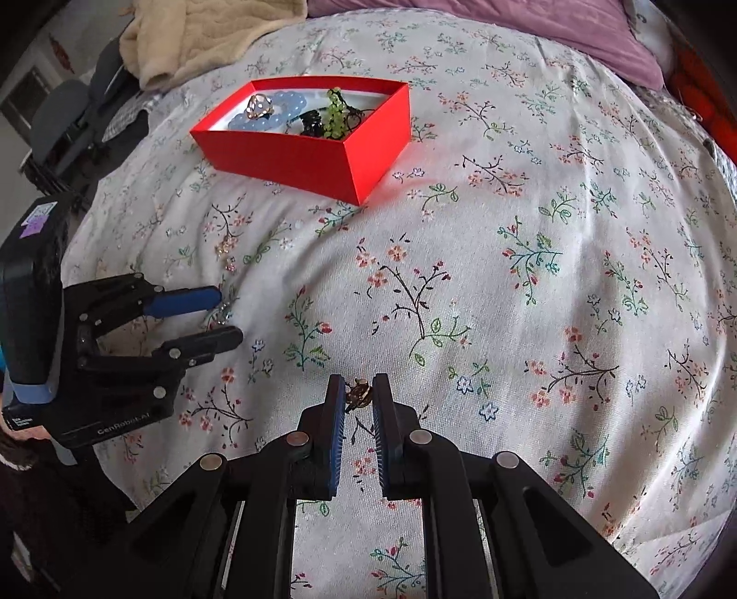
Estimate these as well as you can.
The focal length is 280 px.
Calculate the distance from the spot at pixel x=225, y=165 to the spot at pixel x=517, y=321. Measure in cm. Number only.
27.9
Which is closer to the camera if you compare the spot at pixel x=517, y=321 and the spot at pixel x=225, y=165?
spot at pixel x=517, y=321
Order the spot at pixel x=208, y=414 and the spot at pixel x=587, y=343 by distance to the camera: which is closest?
spot at pixel x=587, y=343
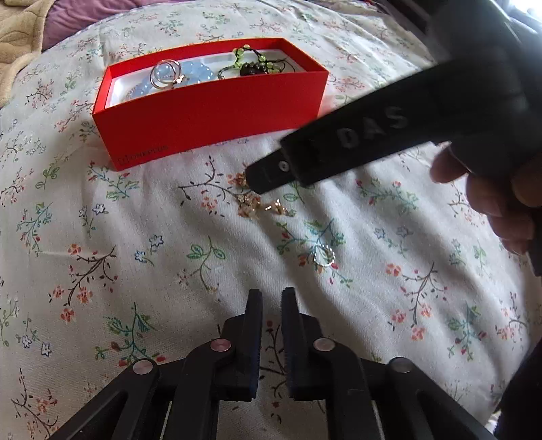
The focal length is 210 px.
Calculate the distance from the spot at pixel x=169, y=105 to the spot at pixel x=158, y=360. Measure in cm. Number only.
15.8
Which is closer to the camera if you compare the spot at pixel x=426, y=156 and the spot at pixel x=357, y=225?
spot at pixel x=357, y=225
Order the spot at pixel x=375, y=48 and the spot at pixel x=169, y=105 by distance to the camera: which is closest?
spot at pixel x=169, y=105
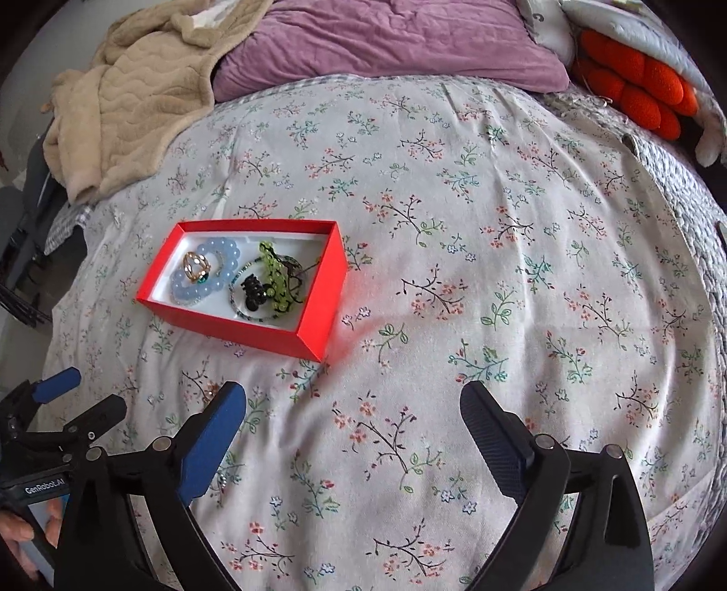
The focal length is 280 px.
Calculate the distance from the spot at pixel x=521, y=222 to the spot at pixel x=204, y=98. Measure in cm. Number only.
68.8
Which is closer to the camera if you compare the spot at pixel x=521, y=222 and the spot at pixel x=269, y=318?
spot at pixel x=269, y=318
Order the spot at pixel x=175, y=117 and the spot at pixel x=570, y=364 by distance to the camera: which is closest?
spot at pixel x=570, y=364
